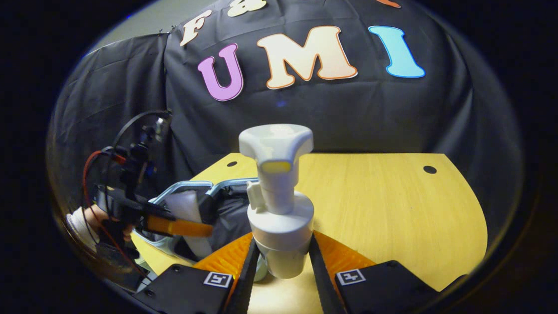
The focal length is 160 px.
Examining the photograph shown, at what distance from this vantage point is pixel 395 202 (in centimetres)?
31.2

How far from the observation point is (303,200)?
0.10m

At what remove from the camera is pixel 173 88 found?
32.52 inches

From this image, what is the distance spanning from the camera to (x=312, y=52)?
1.660 ft

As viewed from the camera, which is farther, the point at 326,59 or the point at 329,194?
the point at 326,59

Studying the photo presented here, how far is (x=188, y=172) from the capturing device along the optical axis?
1.06 m

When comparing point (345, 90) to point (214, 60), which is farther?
point (214, 60)

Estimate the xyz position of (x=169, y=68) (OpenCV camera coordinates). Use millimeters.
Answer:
(-782, -731, 760)

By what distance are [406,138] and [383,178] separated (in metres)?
0.25

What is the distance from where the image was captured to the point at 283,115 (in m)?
0.67

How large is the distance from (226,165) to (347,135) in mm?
602

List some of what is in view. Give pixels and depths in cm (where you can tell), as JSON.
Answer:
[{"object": "tube", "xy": [186, 209]}, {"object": "white pump bottle", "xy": [279, 199], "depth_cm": 8.4}, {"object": "suitcase", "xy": [204, 188]}]

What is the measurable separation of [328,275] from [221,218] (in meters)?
0.40

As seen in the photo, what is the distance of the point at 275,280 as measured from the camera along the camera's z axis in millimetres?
210

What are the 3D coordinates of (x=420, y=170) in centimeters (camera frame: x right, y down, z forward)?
(48.4, 4.4, 38.4)

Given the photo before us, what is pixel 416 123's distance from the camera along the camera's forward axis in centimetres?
43.7

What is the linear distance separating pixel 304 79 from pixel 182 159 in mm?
1004

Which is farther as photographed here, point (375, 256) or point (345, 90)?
point (345, 90)
